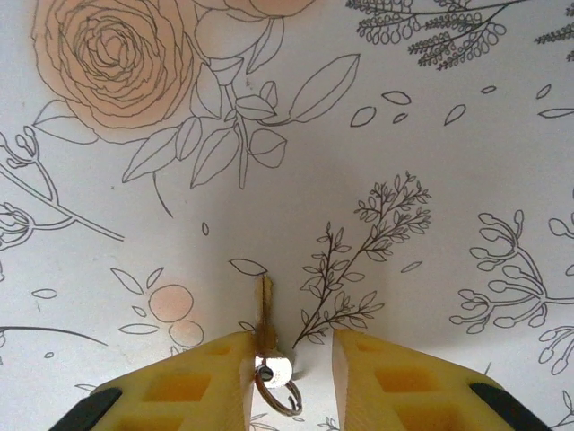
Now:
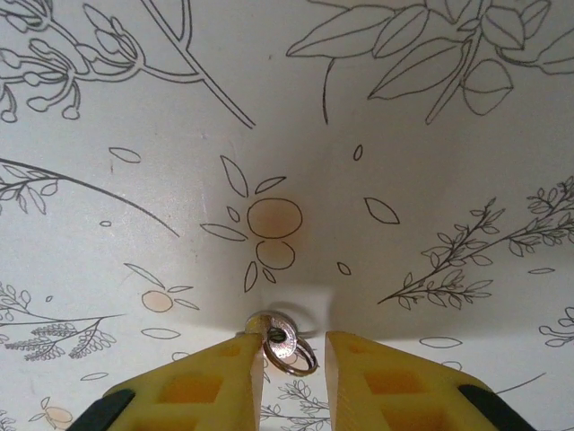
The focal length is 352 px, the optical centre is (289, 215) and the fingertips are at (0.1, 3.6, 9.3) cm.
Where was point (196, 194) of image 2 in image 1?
[106, 305]
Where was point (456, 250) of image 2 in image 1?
[327, 275]
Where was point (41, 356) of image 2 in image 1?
out of view
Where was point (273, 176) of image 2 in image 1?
[154, 269]
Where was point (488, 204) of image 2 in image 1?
[327, 229]
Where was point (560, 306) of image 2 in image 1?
[452, 292]
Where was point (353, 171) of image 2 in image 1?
[209, 244]
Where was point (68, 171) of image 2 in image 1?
[9, 321]
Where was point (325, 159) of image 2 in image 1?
[184, 243]
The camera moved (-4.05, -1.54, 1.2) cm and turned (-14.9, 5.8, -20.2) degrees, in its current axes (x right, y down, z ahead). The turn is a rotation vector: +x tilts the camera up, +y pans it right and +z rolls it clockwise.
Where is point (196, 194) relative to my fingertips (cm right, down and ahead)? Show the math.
Match in image 1: (106, 305)
Lens distortion: small
With the camera's turn undone = (106, 305) rotated by (14.9, -5.8, 20.2) degrees = (55, 138)
Parallax in x = 55 - 196 = -141 px
Pixels from centre = 55 - 289 = -234 px
Depth = (focal length * move right - pixels from centre * move ahead) / parallax = (352 * (-4.05) - (-234) * 1.2) / (-141) = (-1425.6 - (-280.8)) / (-141) = -1144.8 / (-141) = 8.1 cm
Right of the camera = (x - centre x) * depth / focal length = (196 - 289) * 8.1 / 352 = -2.1 cm
Down from the camera = (y - centre y) * depth / focal length = (194 - 215) * 8.1 / 352 = -0.5 cm
From the fingertips = (right, down, depth) - fingertips = (-2.1, -0.5, 8.1) - (0.1, 3.6, 9.3) = (-2.2, -4.1, -1.2) cm
Between the fingers? no
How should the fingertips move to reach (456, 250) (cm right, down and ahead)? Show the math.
Match in image 1: (327, 275)
Lens distortion: small
With the camera's turn undone = (327, 275) rotated by (14.9, -5.8, 20.2) degrees = (285, 188)
Parallax in x = 285 - 456 = -171 px
Pixels from centre = 285 - 289 = -4 px
Depth = (focal length * move right - pixels from centre * move ahead) / parallax = (352 * (-4.05) - (-4) * 1.2) / (-171) = (-1425.6 - (-4.8)) / (-171) = -1420.8 / (-171) = 8.3 cm
Right of the camera = (x - centre x) * depth / focal length = (456 - 289) * 8.3 / 352 = 3.9 cm
Down from the camera = (y - centre y) * depth / focal length = (250 - 215) * 8.3 / 352 = 0.8 cm
From the fingertips = (right, down, depth) - fingertips = (3.9, 0.8, 8.3) - (0.1, 3.6, 9.3) = (3.8, -2.8, -1.0) cm
Between the fingers? no
